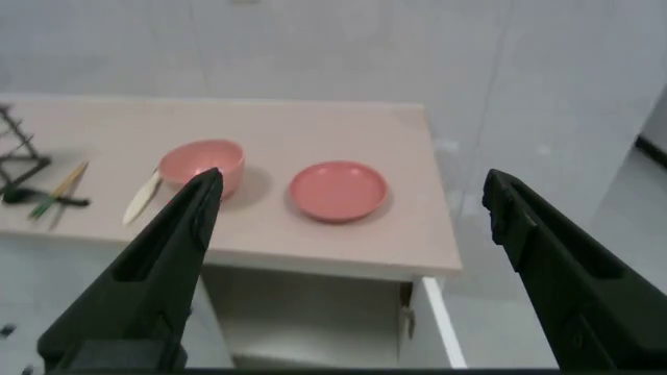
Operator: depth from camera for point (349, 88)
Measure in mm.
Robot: Maybe 932 mm.
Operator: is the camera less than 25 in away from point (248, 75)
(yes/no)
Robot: No
